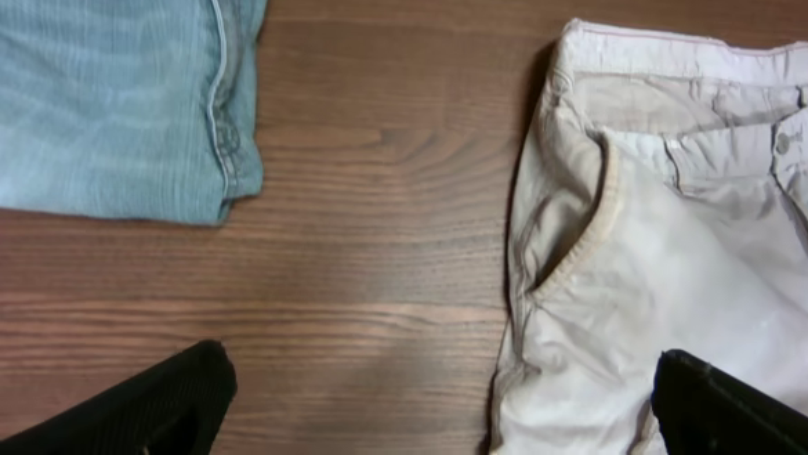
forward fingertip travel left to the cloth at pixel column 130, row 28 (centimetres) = 21.4
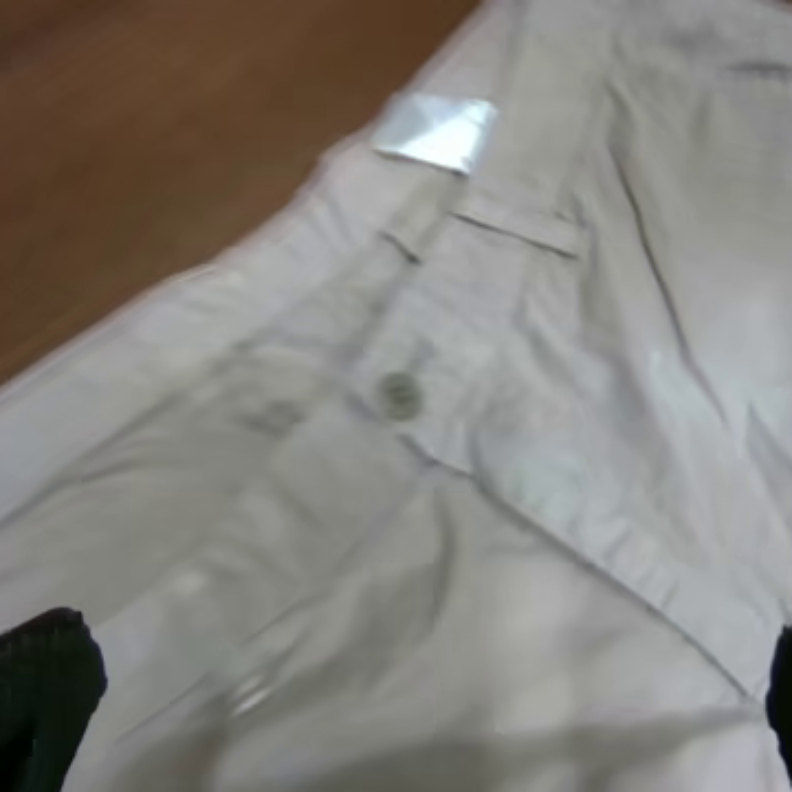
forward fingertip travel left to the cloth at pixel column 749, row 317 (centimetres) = 19.4
